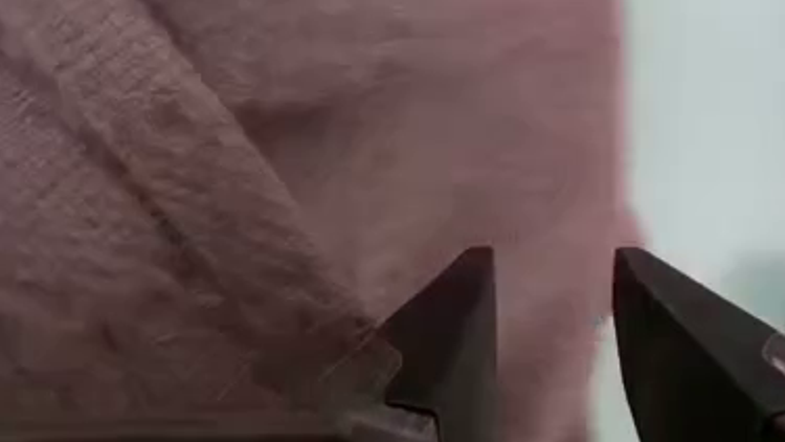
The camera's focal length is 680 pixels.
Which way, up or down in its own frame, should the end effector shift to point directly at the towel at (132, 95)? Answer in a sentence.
It's up in the gripper's frame.

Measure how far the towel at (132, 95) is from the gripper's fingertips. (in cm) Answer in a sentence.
It measures 7.4 centimeters.

